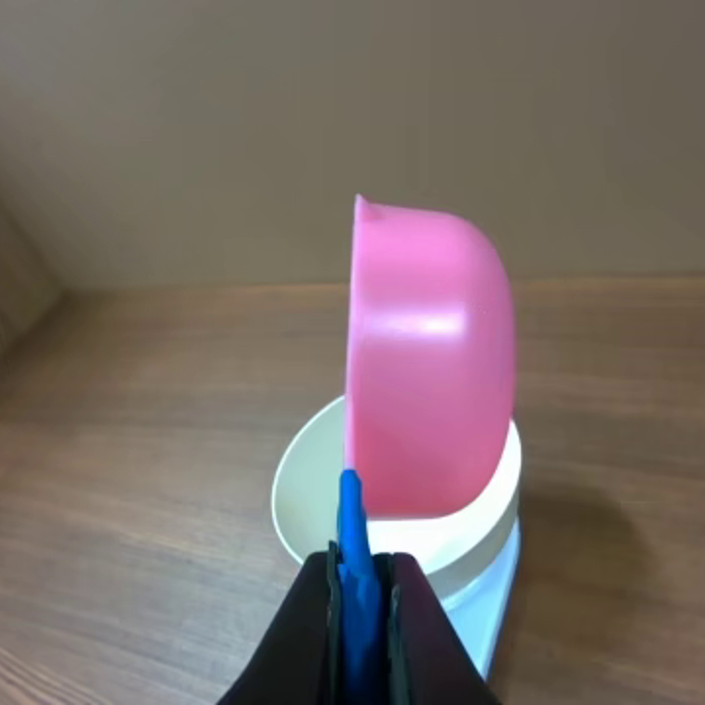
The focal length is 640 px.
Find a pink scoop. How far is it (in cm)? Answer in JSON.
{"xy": [429, 382], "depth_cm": 10.6}
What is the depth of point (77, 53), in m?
0.693
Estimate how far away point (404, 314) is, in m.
0.108
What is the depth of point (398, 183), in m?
0.650
